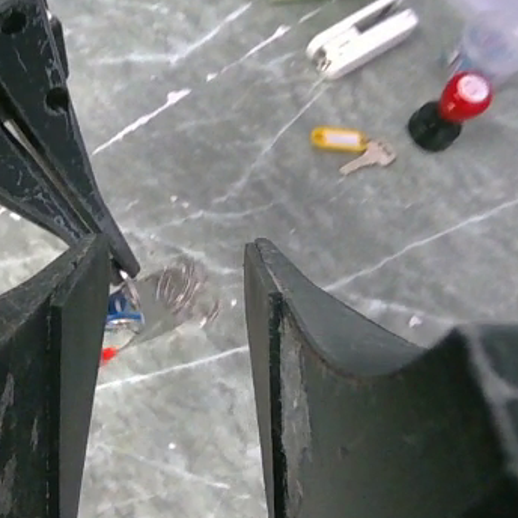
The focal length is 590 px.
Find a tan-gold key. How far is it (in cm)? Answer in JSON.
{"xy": [380, 155], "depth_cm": 50.3}
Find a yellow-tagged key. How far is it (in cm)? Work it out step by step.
Location: (327, 137)
Edges: (311, 137), (365, 142)
Size in the image = √((365 − 311)² + (142 − 137)²) = 54 px
Physical size ≈ 4.6 cm
Distance = focal length × physical size ÷ size in the image = 590 × 4.6 ÷ 54 = 50.3 cm
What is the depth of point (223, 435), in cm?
40.8
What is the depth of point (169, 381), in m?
0.418
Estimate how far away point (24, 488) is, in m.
0.089
